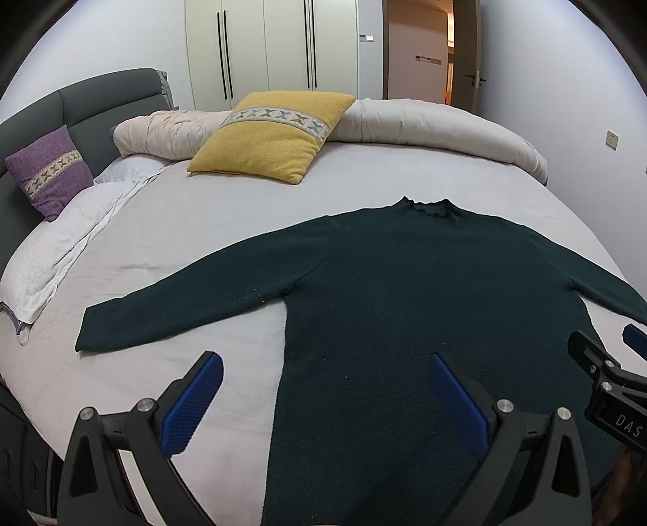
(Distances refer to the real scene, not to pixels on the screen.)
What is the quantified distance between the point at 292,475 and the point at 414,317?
0.685ft

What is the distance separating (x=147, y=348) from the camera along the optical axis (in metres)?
0.261

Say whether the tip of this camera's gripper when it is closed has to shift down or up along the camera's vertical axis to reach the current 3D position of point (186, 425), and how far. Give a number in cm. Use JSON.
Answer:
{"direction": "down", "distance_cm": 2.2}

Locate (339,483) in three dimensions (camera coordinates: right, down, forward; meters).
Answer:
(0.015, 0.171, 0.153)

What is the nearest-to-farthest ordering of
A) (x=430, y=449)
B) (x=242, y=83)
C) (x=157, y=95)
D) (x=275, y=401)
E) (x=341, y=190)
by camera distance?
(x=430, y=449), (x=275, y=401), (x=341, y=190), (x=157, y=95), (x=242, y=83)

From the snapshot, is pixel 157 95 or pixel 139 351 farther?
pixel 157 95

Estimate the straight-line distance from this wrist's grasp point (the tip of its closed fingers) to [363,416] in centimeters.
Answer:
11.5

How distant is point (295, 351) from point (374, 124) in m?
0.733

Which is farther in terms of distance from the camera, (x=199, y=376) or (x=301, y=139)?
(x=301, y=139)

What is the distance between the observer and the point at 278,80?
5.827ft

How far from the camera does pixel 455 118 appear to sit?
631 millimetres

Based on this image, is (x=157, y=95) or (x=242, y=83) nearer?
(x=157, y=95)

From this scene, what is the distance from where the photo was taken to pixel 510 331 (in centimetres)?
24.1

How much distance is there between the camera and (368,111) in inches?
25.91

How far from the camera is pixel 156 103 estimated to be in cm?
110.3

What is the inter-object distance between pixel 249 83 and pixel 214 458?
8.667 ft

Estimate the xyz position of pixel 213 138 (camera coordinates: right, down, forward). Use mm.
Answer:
(-315, -407, 601)

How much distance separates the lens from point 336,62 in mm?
1645

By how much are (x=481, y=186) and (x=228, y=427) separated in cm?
70.5

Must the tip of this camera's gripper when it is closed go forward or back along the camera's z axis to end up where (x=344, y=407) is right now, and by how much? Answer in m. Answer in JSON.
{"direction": "forward", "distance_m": 0.071}

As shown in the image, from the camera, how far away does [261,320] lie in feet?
0.942

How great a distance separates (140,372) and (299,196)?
428 mm

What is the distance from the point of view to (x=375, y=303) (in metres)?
0.286

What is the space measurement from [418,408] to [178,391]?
0.199 m

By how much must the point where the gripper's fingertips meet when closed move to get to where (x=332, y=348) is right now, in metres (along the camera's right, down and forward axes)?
(0.012, 0.038, 0.114)

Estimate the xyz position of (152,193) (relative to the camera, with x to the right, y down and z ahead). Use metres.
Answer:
(-0.526, -0.259, 0.617)

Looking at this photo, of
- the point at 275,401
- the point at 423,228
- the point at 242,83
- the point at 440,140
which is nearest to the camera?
the point at 275,401
